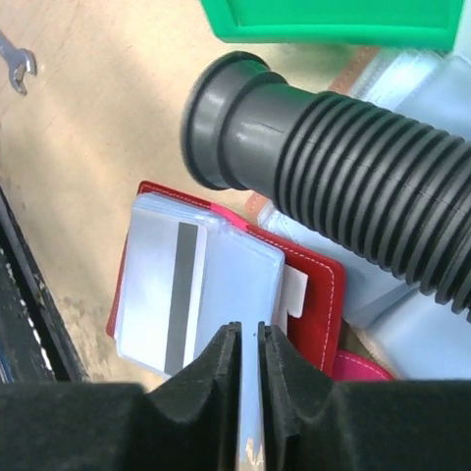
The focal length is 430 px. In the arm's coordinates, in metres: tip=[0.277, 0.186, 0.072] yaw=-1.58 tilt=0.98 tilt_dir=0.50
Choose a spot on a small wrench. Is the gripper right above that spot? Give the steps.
Small wrench: pixel (18, 58)
Going straight down, the gripper lands at: (329, 325)
Gap right in the picture ≈ -0.284 m
Gap up in the picture ≈ 0.210 m
Picture right, in the arm's axes = (cos(yaw), sin(yaw)) = (cos(-1.58), sin(-1.58)) = (-0.009, -1.000)
Picture up, in the arm's axes = (-sin(yaw), cos(yaw)) = (1.000, -0.009)
Move = gap right × picture right + gap up × picture up = -0.284 × (-0.009, -1.000) + 0.210 × (1.000, -0.009) = (0.213, 0.282) m
Target = tip + move = (0.277, 0.186) + (0.213, 0.282) = (0.490, 0.468) m
Distance to move = √(0.213² + 0.282²) = 0.353 m
Lined up (within 0.02 m)? 0.353 ≥ 0.02, so no
